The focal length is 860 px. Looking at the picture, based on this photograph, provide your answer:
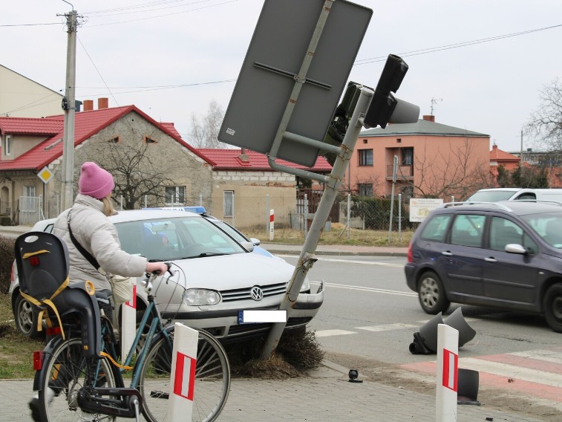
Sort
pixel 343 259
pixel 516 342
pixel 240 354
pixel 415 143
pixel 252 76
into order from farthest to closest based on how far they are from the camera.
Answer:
pixel 415 143 > pixel 343 259 > pixel 516 342 > pixel 240 354 > pixel 252 76

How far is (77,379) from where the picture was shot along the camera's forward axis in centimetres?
537

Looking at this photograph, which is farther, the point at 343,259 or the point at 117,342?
the point at 343,259

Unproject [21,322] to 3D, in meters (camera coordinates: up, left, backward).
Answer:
(-1.38, 3.23, -10.68)

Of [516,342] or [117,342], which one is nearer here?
[117,342]

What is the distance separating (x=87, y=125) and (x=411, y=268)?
3733cm

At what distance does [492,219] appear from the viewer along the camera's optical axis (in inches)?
499

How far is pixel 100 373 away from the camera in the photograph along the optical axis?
17.9 feet

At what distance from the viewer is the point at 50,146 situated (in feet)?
160

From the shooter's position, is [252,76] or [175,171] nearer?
[252,76]

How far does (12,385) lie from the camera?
23.7ft

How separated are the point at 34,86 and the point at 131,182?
44.7 m

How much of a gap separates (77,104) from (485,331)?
74.4 ft

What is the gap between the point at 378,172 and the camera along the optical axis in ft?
241

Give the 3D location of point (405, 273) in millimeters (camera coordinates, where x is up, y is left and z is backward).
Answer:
(-1012, -2037, -13949)

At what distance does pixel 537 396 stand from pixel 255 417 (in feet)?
9.58

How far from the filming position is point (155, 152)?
163 feet

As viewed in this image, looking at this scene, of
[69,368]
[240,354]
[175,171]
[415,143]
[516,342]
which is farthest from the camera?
[415,143]

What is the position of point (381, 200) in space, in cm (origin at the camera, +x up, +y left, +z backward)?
(56, -558, -4761)

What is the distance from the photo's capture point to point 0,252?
1425cm

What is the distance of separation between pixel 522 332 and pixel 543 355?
1.76 metres

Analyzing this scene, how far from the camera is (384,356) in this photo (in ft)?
33.2

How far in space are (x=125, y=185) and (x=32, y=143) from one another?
70.6 feet
